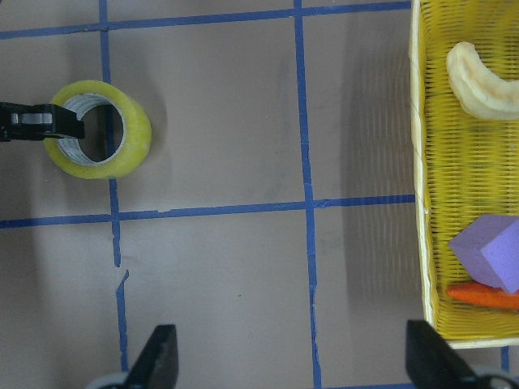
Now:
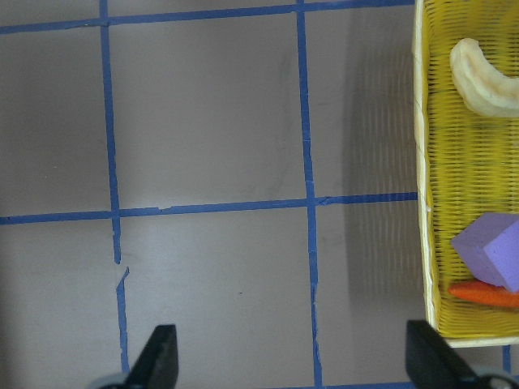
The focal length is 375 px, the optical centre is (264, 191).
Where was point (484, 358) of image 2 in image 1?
[483, 359]
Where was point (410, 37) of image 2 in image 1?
[407, 41]
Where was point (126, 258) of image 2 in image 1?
[125, 261]
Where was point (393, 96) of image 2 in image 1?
[391, 100]
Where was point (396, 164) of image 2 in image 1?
[394, 167]
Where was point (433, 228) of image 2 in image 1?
[431, 230]
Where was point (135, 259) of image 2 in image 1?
[134, 262]
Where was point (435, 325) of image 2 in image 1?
[434, 326]
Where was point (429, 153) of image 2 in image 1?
[426, 156]
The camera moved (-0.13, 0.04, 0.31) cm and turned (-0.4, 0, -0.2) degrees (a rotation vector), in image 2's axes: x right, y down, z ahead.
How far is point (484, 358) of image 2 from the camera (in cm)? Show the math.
Match in image 1: (483, 359)
Lens distortion: small
With the camera's turn undone = (483, 359) rotated by (0.4, 0, 0.2) degrees = (482, 357)
Shift in x = 482 - 484 = -2 px, too small to triangulate
Depth by eye ≈ 47.0 cm
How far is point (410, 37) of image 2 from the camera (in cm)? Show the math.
Match in image 1: (407, 41)
Lens distortion: small
With the camera's turn undone = (407, 41) rotated by (0.4, 0, 0.2) degrees = (408, 38)
Shift in x = 408 - 410 = -2 px, too small to triangulate
Depth by eye ≈ 45.8 cm
